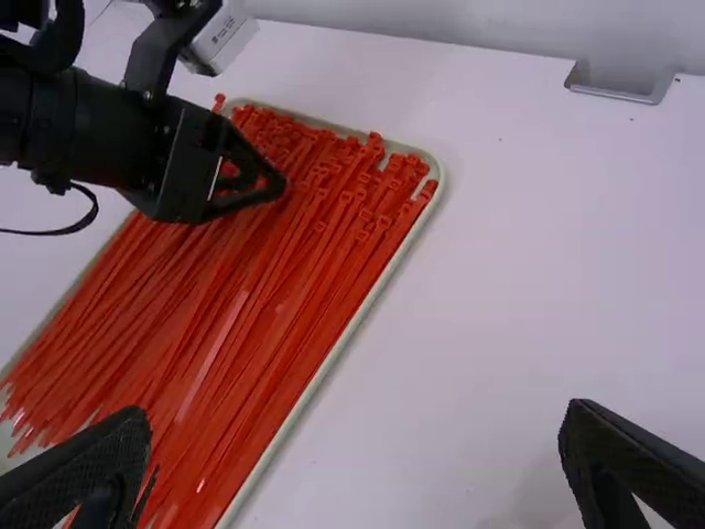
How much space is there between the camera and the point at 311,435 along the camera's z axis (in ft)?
0.875

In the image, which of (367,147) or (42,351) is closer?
(367,147)

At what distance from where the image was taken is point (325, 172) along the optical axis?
34.0cm

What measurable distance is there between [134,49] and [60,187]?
92 millimetres

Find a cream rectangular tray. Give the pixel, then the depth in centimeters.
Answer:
(334, 355), 27.7 centimeters

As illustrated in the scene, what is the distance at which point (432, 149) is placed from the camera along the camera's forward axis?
33.5 cm

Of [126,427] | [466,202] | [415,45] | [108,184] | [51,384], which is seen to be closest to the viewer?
[126,427]

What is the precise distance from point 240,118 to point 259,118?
0.026 meters

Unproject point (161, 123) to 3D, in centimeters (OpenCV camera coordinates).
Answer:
(-11.0, -8.3, 24.5)

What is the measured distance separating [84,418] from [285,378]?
17.1cm

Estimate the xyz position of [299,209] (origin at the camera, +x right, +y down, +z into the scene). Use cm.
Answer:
(-4.2, -4.5, 33.0)

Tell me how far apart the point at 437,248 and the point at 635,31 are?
21.0 centimetres

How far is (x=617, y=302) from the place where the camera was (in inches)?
9.48

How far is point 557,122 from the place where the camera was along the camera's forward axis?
1.008ft

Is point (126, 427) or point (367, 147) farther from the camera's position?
point (367, 147)

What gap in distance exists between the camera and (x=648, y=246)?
0.249 meters

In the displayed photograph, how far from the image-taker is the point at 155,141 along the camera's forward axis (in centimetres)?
24.7

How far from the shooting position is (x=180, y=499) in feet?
0.880
